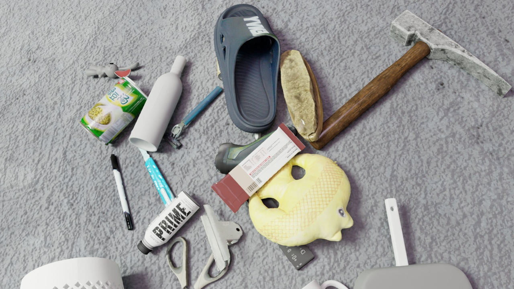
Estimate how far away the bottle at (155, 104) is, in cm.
68.8
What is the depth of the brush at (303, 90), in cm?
63.7
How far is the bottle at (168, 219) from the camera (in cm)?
60.7
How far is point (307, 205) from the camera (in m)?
0.53
